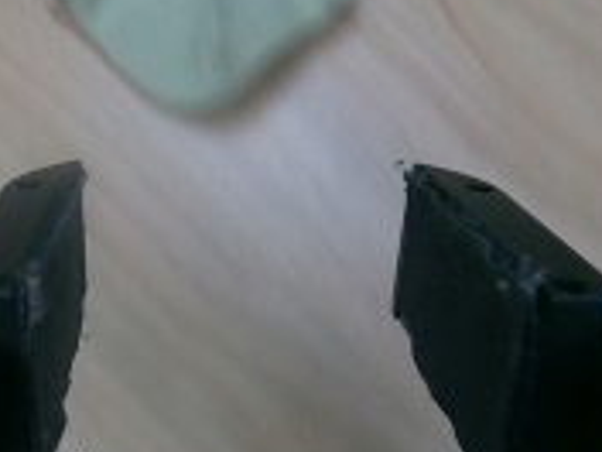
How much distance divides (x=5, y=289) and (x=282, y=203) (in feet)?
0.401

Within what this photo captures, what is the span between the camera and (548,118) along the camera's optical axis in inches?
8.09

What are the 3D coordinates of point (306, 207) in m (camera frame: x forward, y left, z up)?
(0.189, -0.001, 0.005)

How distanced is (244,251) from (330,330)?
0.027 meters

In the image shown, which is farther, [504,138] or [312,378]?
[504,138]

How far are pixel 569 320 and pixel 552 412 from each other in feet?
0.034

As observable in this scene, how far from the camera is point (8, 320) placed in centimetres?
7.0

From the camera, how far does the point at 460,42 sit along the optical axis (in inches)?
8.28

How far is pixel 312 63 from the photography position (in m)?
0.203

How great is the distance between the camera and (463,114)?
0.203m

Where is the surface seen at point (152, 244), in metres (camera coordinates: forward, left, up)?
(0.181, 0.037, -0.005)

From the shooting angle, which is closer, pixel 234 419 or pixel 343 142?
pixel 234 419

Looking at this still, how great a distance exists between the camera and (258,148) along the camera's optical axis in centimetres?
19.3

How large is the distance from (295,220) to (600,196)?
0.076 meters

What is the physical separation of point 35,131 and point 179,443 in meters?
0.087

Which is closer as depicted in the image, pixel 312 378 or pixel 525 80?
pixel 312 378

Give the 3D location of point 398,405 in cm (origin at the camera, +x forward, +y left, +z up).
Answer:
(17.6, -2.1, -4.0)

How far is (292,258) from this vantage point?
185 mm

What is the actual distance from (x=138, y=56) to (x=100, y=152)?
29 millimetres

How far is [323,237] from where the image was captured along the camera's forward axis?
7.37 inches

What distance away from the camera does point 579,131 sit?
0.205 m
